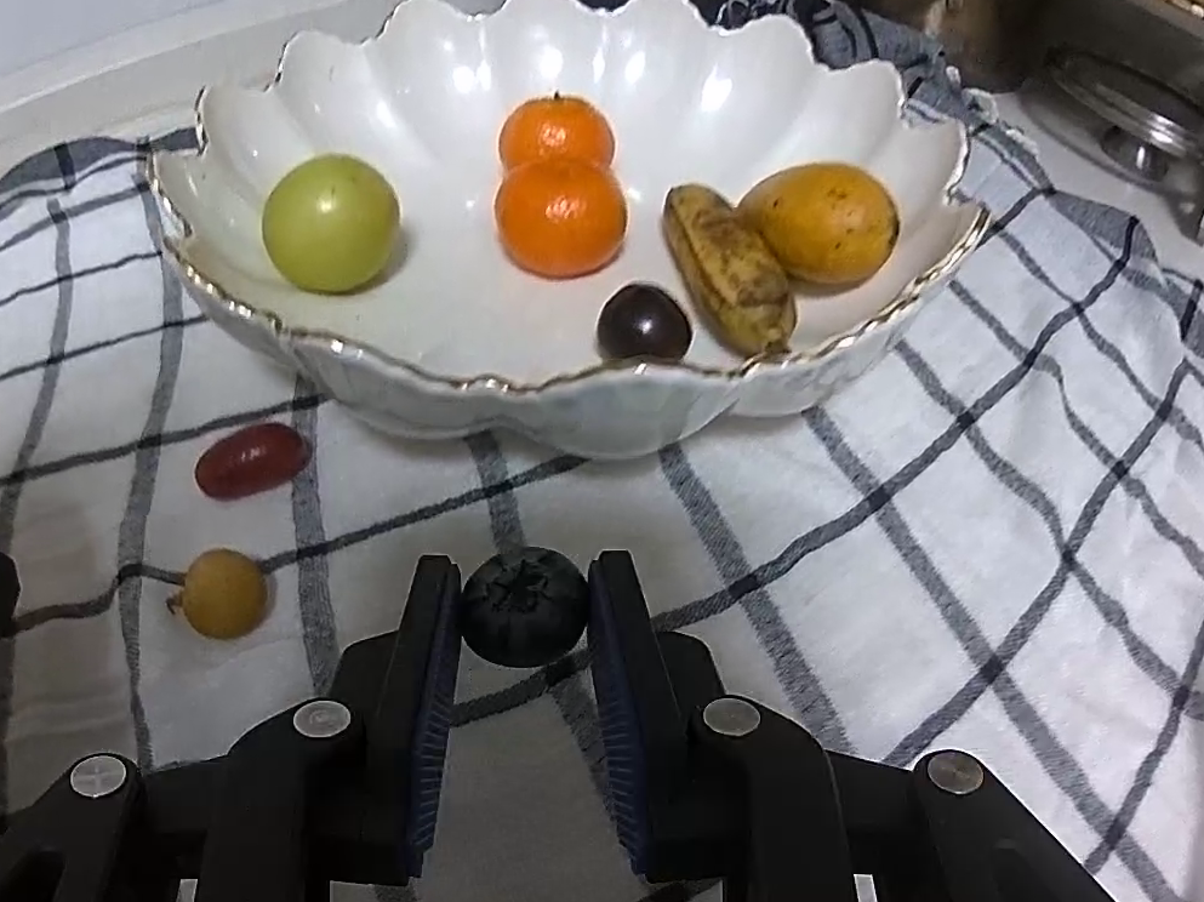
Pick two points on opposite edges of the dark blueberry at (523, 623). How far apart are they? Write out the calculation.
Real size ≈ 2.0 cm
Opposite edges: (523, 549), (523, 668)
Apparent size = 668 - 549 = 119 px
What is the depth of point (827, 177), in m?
0.227
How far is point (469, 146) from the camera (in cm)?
33.9
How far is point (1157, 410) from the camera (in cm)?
21.4
